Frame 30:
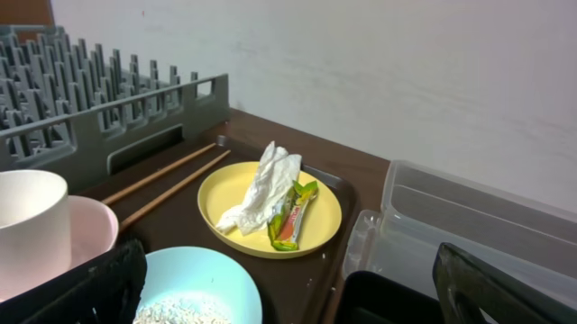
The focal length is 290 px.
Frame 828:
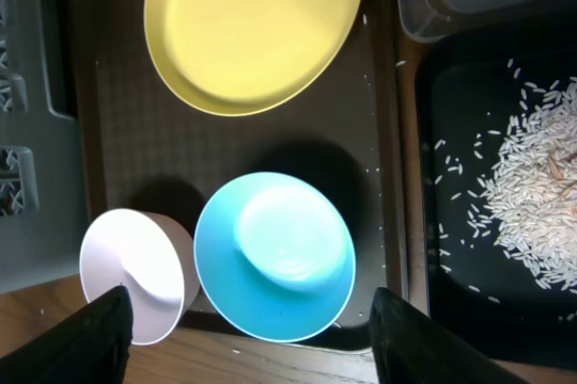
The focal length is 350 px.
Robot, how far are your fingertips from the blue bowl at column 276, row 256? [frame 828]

~18.8 centimeters

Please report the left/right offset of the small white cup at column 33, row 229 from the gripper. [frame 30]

17.9 centimeters to the left

